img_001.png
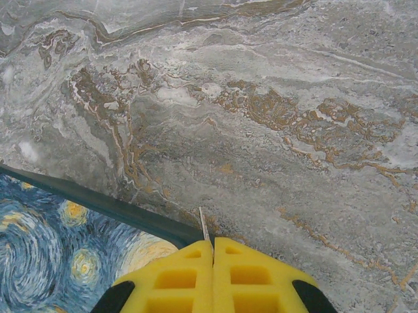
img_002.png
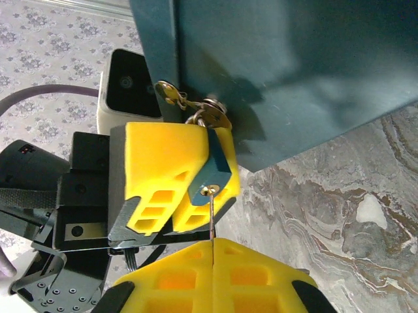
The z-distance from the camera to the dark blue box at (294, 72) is 6 cm.
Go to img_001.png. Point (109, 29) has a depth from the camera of 26 cm.
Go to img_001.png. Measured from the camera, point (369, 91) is 17 cm away.
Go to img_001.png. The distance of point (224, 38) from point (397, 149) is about 15 cm.
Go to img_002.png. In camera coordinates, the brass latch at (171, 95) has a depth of 11 cm.
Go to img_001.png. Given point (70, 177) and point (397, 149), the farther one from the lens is point (70, 177).
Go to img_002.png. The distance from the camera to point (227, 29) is 6 cm.
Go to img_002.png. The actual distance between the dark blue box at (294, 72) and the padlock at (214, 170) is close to 5 cm.
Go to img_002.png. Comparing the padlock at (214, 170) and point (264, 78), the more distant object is the padlock at (214, 170).
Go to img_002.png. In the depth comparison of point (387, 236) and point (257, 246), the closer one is point (387, 236).
